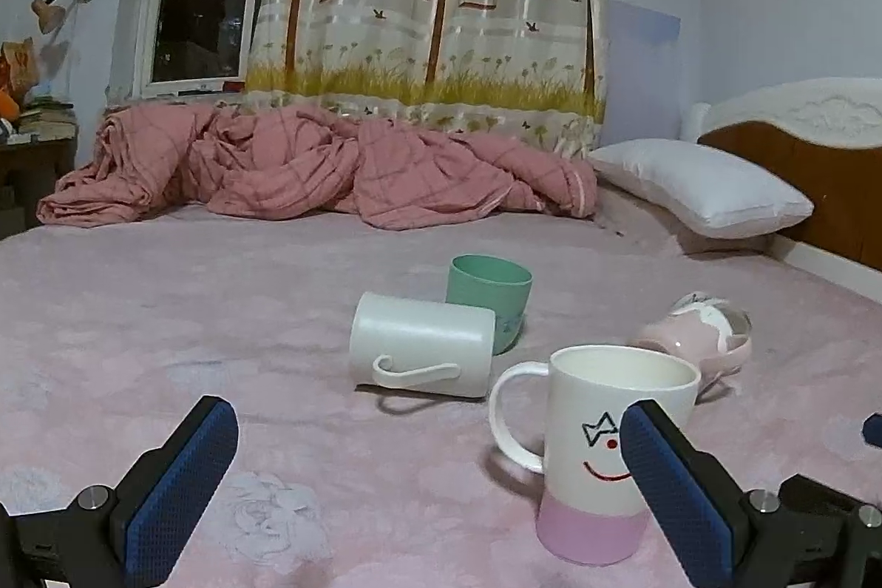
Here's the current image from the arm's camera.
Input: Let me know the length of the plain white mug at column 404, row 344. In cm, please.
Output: Roughly 11.1 centimetres
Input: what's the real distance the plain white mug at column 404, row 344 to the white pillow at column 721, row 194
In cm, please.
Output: Roughly 88.3 centimetres
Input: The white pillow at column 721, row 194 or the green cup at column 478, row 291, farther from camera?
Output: The white pillow
